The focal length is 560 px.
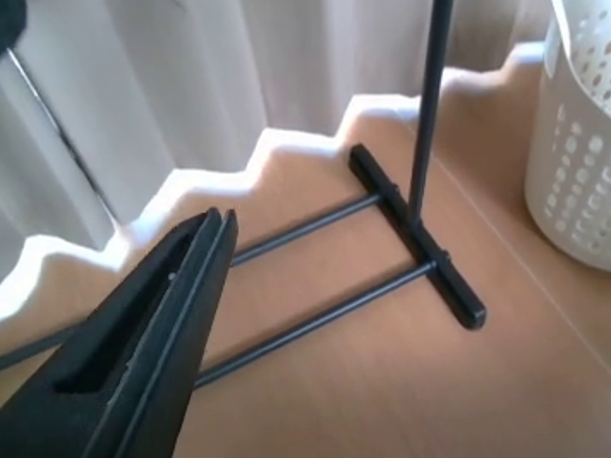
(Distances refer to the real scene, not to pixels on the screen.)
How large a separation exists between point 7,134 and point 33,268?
0.297 metres

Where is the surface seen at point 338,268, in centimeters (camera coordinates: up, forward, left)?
(-6.6, 95.1, -5.7)

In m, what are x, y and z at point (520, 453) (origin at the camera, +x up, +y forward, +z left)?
(-0.317, 0.752, -0.301)

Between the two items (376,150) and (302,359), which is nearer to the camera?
(302,359)

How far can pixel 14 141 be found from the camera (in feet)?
2.577

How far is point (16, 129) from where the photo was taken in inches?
30.14

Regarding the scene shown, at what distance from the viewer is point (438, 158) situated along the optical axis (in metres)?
1.080

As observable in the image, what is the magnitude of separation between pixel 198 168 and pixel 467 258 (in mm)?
494

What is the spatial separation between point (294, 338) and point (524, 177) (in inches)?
20.89

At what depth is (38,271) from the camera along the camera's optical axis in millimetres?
994

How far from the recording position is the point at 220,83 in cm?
89.6

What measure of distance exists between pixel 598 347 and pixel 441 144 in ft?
1.589

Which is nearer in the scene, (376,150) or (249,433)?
(249,433)

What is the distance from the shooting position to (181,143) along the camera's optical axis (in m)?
0.985

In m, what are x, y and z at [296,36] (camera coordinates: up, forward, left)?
(0.302, 0.911, 0.012)

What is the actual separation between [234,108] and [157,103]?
11.7 centimetres

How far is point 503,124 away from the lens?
1.123m

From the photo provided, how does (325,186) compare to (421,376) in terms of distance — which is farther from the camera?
(325,186)

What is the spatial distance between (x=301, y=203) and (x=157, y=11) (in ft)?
1.305

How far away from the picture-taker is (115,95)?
2.818 feet

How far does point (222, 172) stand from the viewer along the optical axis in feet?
3.413
